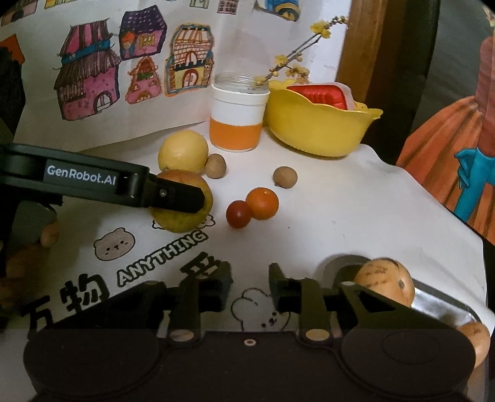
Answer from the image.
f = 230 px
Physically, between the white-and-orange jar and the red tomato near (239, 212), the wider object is the white-and-orange jar.
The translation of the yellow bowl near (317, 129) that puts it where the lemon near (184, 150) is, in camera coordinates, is 16.5 cm to the left, 5.5 cm down and 8.0 cm back.
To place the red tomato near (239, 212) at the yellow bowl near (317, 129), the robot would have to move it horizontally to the right in the image.
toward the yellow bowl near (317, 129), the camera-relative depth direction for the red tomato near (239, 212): farther
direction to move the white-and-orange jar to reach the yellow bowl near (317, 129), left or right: right
